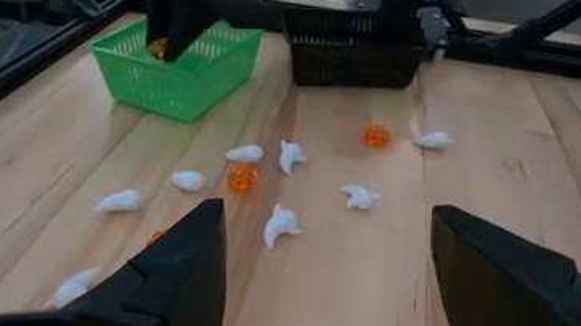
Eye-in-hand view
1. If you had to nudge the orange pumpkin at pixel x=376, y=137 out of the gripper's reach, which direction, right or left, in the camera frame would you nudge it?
right
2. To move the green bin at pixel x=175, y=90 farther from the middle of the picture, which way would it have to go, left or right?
left
